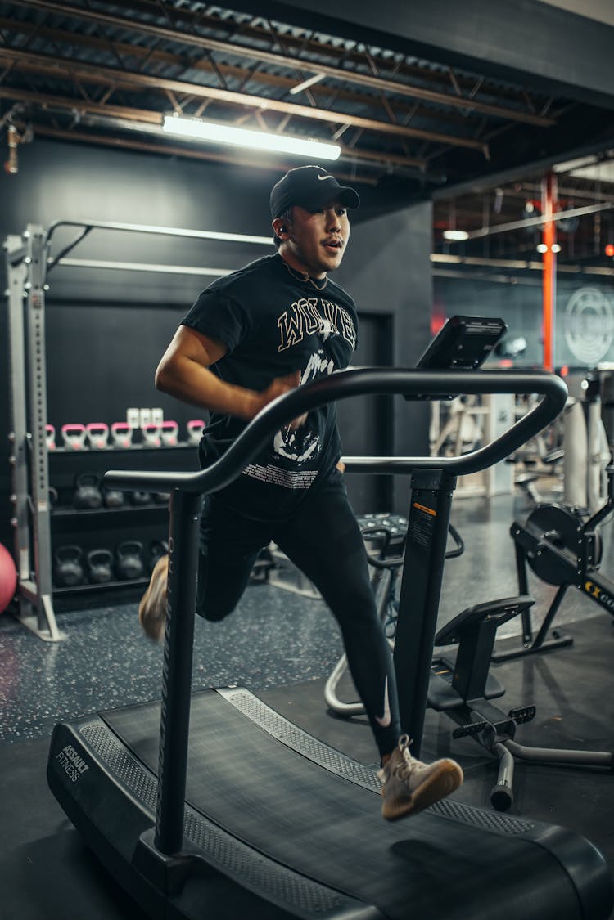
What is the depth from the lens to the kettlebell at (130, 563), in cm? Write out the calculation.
Opposite edges: (131, 540), (131, 581)
True span parallel to the image plane ~ 26.6 cm
Apparent span = 581 - 540 = 41 px
Focal length ~ 830 px
Distance from the camera = focal length * true span / apparent span = 830 * 26.6 / 41 = 538.5 cm
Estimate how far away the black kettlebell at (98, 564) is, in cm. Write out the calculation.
Opposite edges: (99, 548), (99, 584)
True span parallel to the image plane ~ 23.5 cm
Apparent span = 584 - 548 = 36 px
Distance from the camera = focal length * true span / apparent span = 830 * 23.5 / 36 = 541.8 cm
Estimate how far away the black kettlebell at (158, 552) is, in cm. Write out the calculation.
Opposite edges: (153, 540), (152, 571)
True span parallel to the image plane ~ 21.4 cm
Apparent span = sqrt((153 - 152)**2 + (571 - 540)**2) = 31 px
Distance from the camera = focal length * true span / apparent span = 830 * 21.4 / 31 = 573.0 cm
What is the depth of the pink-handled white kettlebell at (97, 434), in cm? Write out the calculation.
Opposite edges: (97, 422), (97, 449)
True span parallel to the image plane ~ 17.8 cm
Apparent span = 449 - 422 = 27 px
Distance from the camera = focal length * true span / apparent span = 830 * 17.8 / 27 = 547.2 cm
